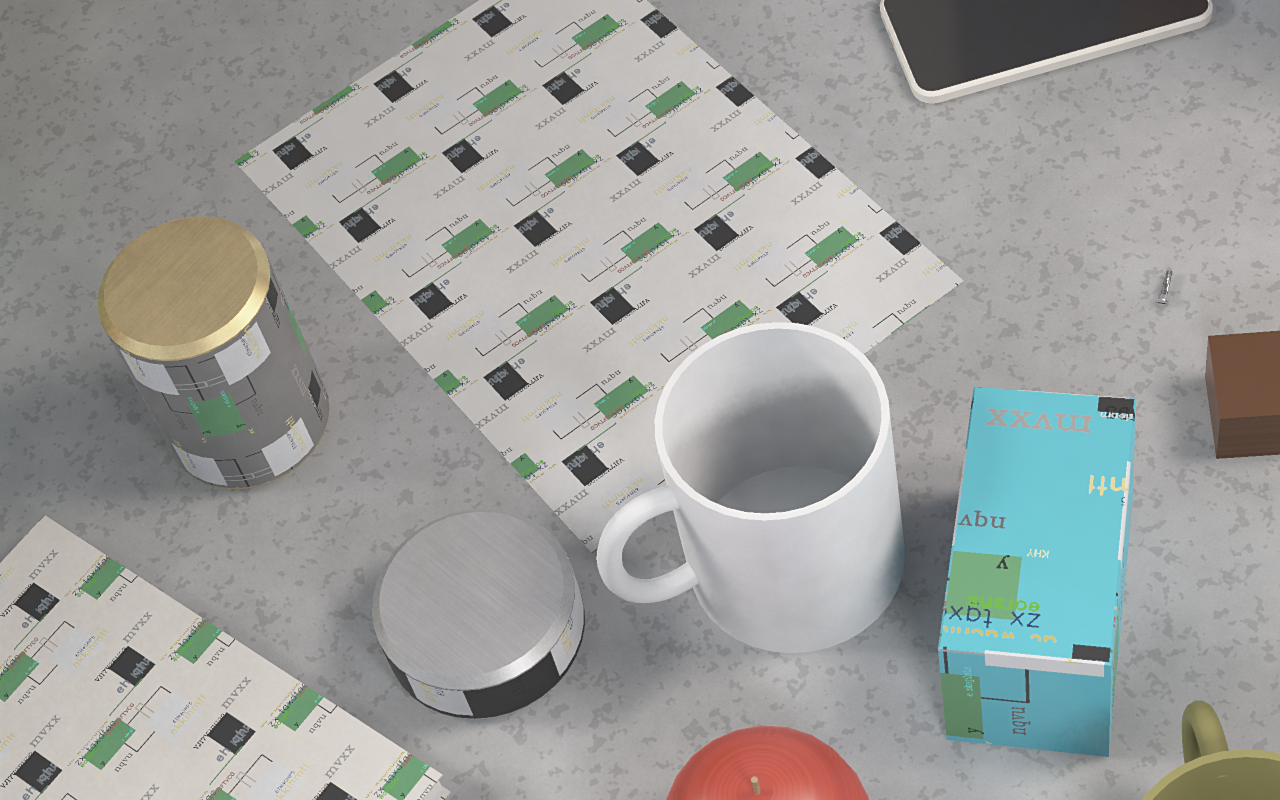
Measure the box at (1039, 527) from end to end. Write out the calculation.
True size ≈ 14.1 cm
Edge pixels: (1019, 747), (1052, 392)
Size in the image = sqrt((1052 - 1019)^2 + (747 - 392)^2) = 357 px
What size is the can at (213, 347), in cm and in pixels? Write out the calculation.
True size ≈ 12.5 cm
Edge pixels: (154, 228), (278, 478)
Size in the image = sqrt((278 - 154)^2 + (478 - 228)^2) = 279 px
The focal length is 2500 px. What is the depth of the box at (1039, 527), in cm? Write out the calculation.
Distance = focal length * true size / size in the image = 2500 * 14.1 / 357 = 98.7 cm
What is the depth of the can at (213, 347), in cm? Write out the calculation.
Distance = focal length * true size / size in the image = 2500 * 12.5 / 279 = 112.0 cm
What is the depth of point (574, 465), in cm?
109.5
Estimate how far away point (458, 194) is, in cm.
119.0
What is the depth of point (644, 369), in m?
1.12
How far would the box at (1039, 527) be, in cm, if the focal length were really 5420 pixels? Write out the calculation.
Distance = focal length * true size / size in the image = 5420 * 14.1 / 357 = 214.1 cm
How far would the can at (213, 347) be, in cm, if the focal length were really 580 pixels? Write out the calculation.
Distance = focal length * true size / size in the image = 580 * 12.5 / 279 = 26.0 cm
